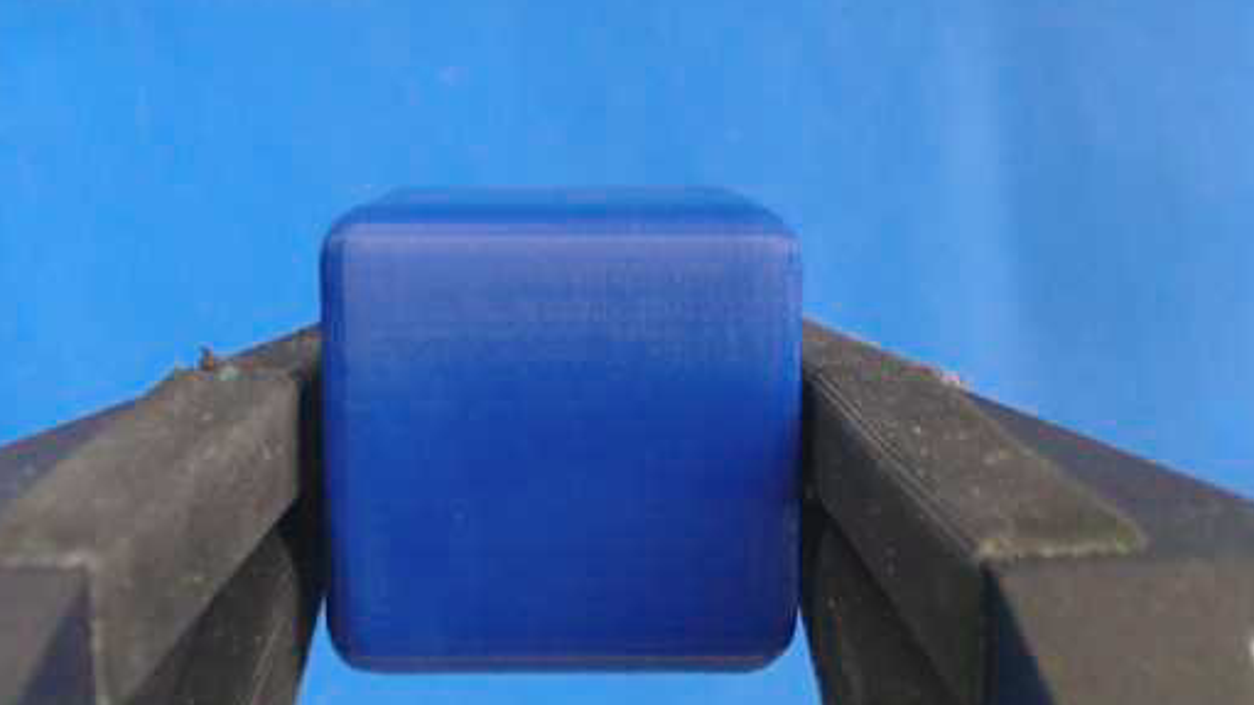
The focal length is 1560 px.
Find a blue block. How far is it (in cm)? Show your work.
Position in the image: (560, 426)
Opposite edges: (322, 431), (801, 431)
Size in pixels = 801 - 322 = 479 px
True size ≈ 4.0 cm
Distance from the camera = focal length * true size / size in pixels = 1560 * 4.0 / 479 = 13.0 cm
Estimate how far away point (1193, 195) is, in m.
0.366
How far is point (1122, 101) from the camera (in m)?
0.364
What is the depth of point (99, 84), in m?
0.368
